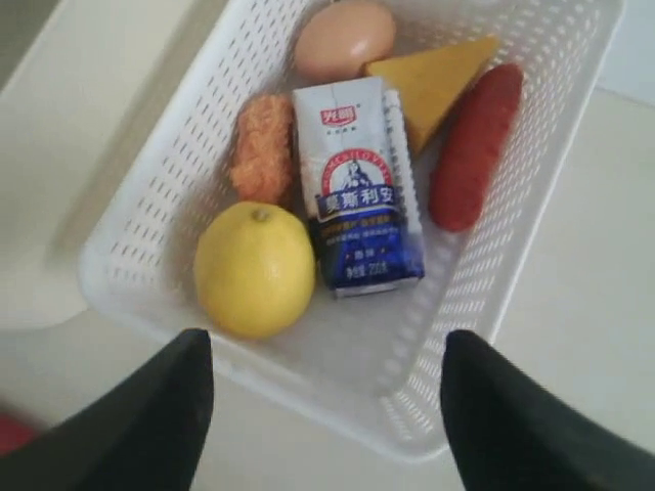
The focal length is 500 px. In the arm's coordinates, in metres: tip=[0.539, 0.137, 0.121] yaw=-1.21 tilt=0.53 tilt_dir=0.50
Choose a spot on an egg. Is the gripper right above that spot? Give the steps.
Egg: pixel (351, 35)
Where the gripper would land: (343, 338)
Error right in the picture ≈ 0.002 m
Error up in the picture ≈ 0.151 m
Picture right, in the arm's axes = (cos(yaw), sin(yaw)) = (cos(-1.21), sin(-1.21)) = (0.353, -0.936)
Picture up, in the arm's axes = (-sin(yaw), cos(yaw)) = (0.936, 0.353)
Move = error right × picture right + error up × picture up = 0.002 × (0.353, -0.936) + 0.151 × (0.936, 0.353) = (0.142, 0.051) m
Goal = tip + move = (0.539, 0.137) + (0.142, 0.051) = (0.681, 0.188) m
Length of the move = √(0.142² + 0.051²) = 0.151 m
Lined up (within 0.02 m)? 0.151 ≥ 0.02, so no
